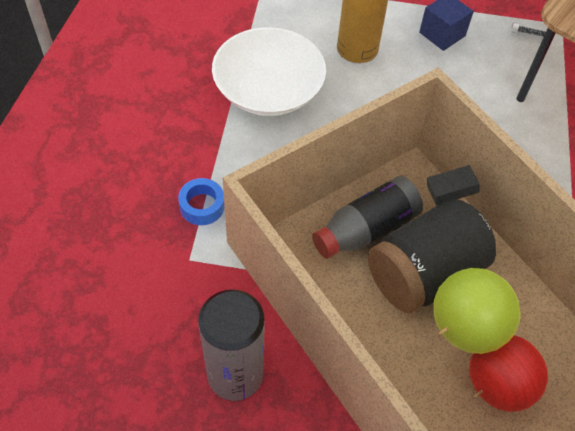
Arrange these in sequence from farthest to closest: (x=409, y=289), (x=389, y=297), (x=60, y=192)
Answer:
1. (x=60, y=192)
2. (x=389, y=297)
3. (x=409, y=289)

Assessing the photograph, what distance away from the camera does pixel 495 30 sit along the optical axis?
0.96m

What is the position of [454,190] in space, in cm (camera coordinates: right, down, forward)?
(16.5, -2.4, 72.3)

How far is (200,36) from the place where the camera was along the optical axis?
935 millimetres

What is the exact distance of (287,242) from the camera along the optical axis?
2.540 ft

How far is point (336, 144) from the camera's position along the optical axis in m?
0.73

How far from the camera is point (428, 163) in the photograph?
836 millimetres

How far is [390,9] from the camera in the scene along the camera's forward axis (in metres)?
0.97

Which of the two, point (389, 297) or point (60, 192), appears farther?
point (60, 192)

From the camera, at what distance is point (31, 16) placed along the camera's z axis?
5.143 ft

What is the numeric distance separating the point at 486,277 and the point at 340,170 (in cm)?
21.7

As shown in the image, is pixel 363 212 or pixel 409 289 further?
pixel 363 212

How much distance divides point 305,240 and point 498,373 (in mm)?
242

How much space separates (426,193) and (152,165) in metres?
0.31

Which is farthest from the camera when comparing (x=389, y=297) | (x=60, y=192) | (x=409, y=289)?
(x=60, y=192)

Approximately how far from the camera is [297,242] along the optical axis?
775 mm

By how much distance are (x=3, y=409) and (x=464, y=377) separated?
433mm

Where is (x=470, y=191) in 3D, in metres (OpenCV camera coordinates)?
(0.182, -0.024, 0.729)

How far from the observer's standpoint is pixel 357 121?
72.1 cm

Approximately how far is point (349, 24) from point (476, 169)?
9.41 inches

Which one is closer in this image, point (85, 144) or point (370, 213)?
point (370, 213)

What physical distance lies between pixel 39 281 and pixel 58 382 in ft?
0.37

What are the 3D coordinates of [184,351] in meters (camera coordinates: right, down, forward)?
(-0.100, 0.132, 0.709)
